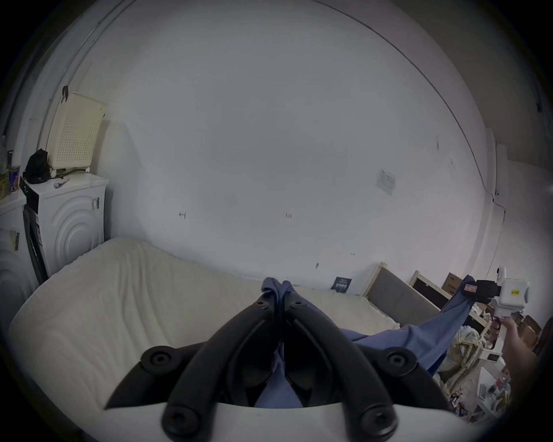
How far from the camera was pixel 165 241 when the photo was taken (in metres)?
0.929

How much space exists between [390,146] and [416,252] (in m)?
1.176

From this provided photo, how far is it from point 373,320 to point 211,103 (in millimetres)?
1738

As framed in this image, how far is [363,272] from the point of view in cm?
125.6

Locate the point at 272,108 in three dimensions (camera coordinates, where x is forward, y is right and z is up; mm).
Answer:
(843, -29, 683)

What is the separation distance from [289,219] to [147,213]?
37.58 inches

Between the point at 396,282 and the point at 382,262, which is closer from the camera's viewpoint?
the point at 396,282

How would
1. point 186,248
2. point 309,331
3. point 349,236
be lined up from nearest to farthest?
1. point 309,331
2. point 186,248
3. point 349,236

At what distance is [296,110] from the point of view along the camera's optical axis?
2.840ft

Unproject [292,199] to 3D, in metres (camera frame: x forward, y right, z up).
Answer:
(1.005, 0.097, 0.135)

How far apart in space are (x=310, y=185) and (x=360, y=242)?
0.618m

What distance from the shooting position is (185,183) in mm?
876

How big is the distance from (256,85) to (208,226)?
94.4cm

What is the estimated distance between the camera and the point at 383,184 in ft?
3.578

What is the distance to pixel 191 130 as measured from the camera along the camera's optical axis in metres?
0.801

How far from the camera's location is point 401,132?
1.002 metres

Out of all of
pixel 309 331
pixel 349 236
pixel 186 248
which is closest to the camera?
pixel 309 331

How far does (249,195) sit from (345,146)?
0.715m

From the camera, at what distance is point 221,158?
877 millimetres

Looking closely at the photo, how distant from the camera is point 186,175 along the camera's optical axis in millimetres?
865

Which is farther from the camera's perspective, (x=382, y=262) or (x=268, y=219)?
(x=382, y=262)

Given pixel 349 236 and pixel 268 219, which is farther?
pixel 349 236

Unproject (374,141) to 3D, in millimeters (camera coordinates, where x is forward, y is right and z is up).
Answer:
(993, 727, 598)
